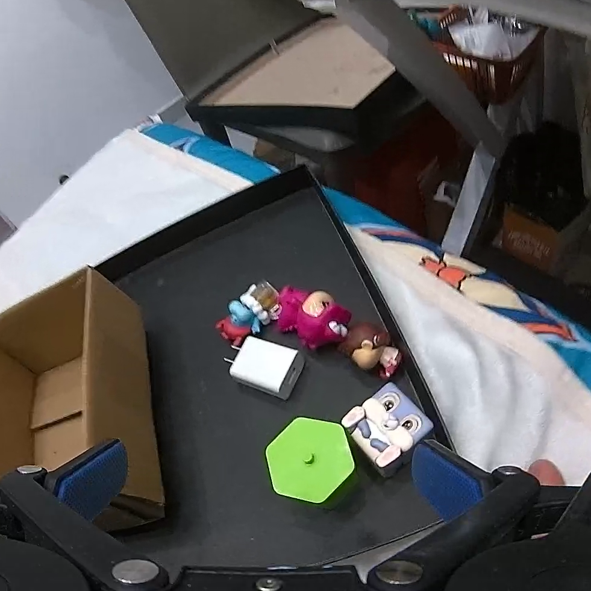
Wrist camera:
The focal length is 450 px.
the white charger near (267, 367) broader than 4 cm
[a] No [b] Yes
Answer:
[b] Yes
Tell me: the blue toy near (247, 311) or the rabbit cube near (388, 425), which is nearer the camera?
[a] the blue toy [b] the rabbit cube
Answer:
[b] the rabbit cube
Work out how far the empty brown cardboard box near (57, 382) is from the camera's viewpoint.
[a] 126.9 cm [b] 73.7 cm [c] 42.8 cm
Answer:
[c] 42.8 cm
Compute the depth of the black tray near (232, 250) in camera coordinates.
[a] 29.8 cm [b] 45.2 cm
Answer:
[b] 45.2 cm
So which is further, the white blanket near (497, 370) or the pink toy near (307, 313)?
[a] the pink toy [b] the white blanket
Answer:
[a] the pink toy
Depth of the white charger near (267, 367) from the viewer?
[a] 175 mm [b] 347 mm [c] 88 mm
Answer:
[b] 347 mm
